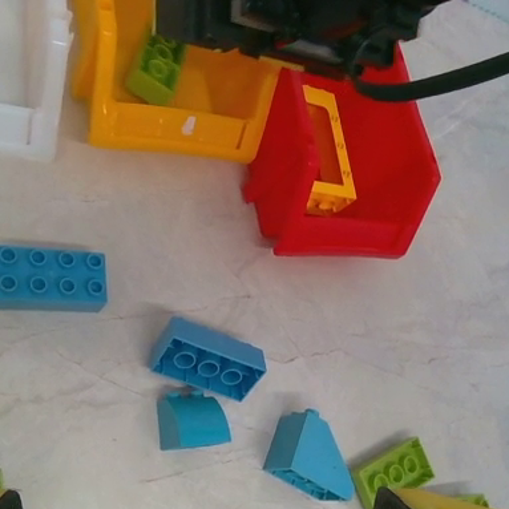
Is the small blue lego at (x=192, y=419) too wide for fingers limited to a 0.7 inches opening?
Options: No | Yes
Yes
In the camera's frame, what displacement brings the small blue lego at (x=192, y=419) to where the blue brick at (x=194, y=355) is? Give left/right, up/down and forward/back.
Options: right 0.1 inches, down 1.4 inches and forward 0.5 inches | right 0.1 inches, up 1.4 inches and forward 0.5 inches
right 0.1 inches, up 1.4 inches and forward 0.5 inches
Is the blue brick at (x=194, y=355) over 0.6 inches across?
Options: No | Yes
Yes
